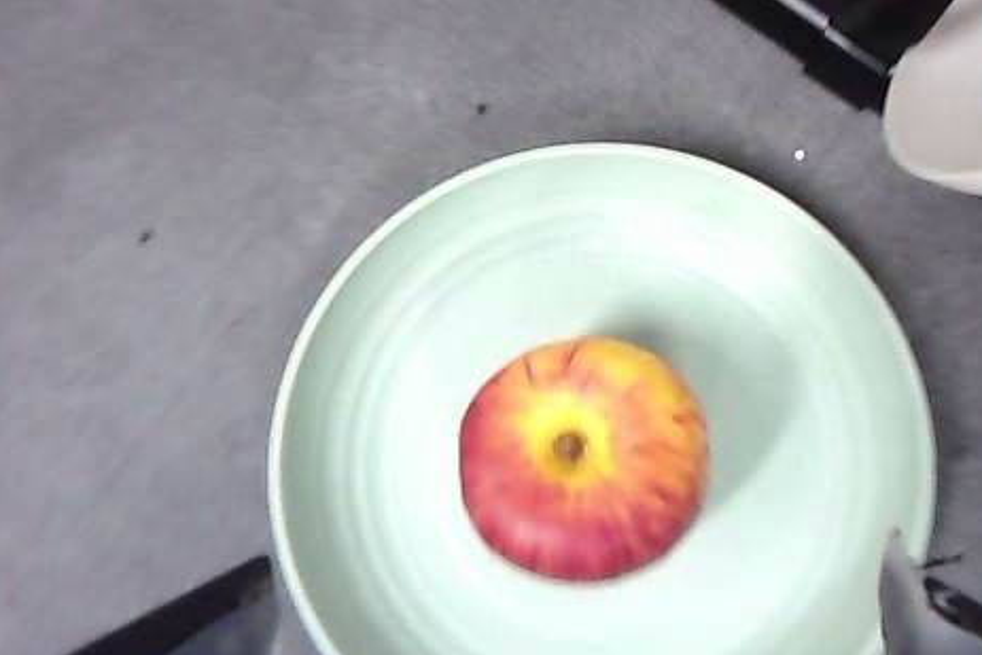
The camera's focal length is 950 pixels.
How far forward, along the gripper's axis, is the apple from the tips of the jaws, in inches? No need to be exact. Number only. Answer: 4
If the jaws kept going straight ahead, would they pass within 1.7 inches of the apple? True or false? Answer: True
